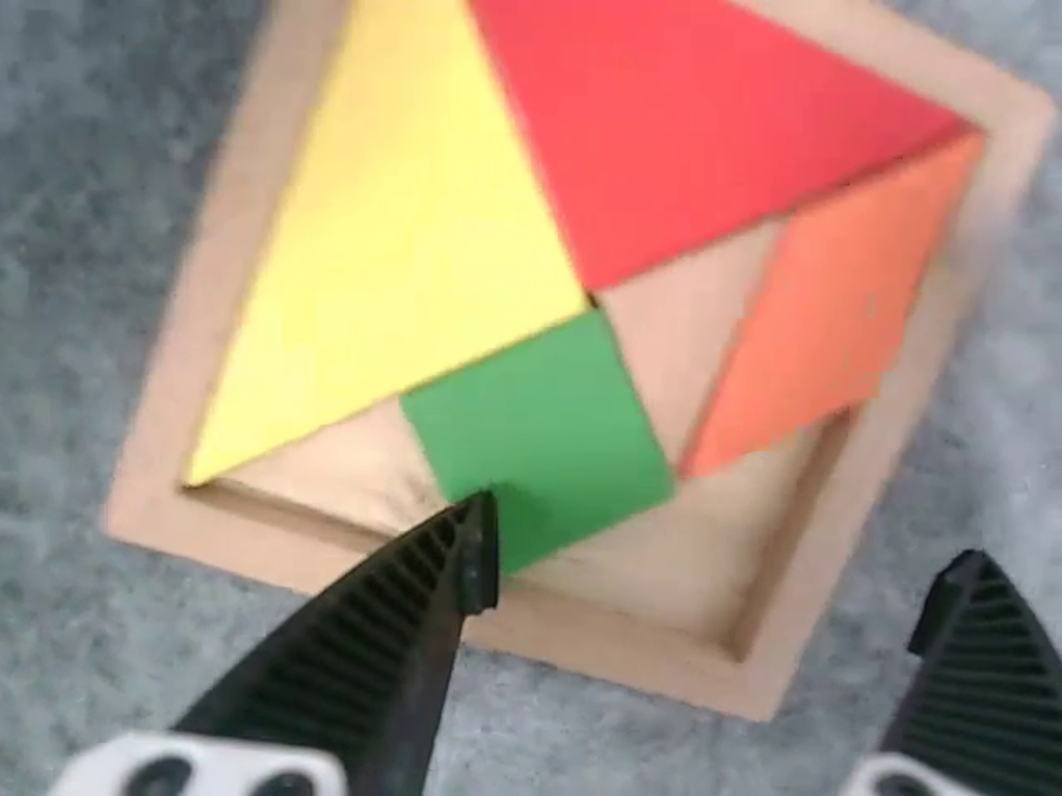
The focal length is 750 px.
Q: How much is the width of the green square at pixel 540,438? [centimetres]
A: Around 3.9 centimeters, I'd say.
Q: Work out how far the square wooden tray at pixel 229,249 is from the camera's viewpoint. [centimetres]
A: Somewhere near 12.4 centimeters.
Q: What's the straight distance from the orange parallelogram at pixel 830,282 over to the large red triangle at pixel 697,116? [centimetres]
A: The distance is about 3.8 centimeters.
